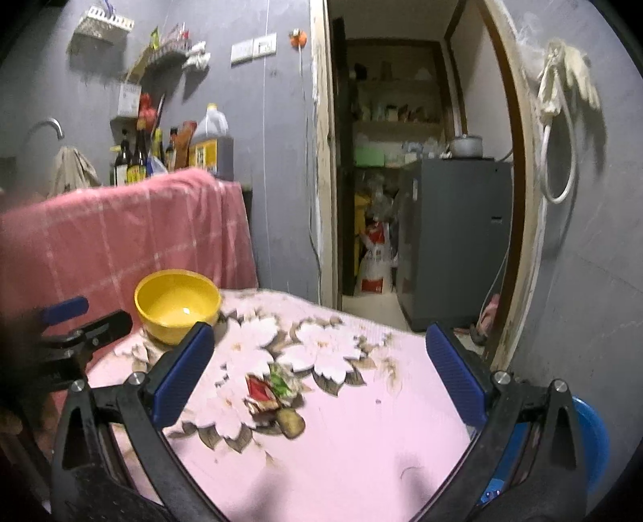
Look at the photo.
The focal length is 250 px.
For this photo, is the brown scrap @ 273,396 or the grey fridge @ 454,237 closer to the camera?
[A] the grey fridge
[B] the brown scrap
[B] the brown scrap
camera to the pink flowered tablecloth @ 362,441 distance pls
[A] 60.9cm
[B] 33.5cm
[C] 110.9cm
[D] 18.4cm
[D] 18.4cm
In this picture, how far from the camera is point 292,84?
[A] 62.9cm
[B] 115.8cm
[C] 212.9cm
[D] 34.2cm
[A] 62.9cm
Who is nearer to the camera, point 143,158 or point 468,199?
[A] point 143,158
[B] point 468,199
[A] point 143,158
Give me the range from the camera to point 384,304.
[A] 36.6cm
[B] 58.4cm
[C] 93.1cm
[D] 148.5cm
[D] 148.5cm
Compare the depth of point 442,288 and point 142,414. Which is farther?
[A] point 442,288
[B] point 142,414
[A] point 442,288
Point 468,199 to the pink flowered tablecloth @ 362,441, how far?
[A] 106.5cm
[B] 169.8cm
[A] 106.5cm
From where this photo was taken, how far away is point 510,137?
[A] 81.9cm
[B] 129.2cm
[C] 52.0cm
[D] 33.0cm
[A] 81.9cm
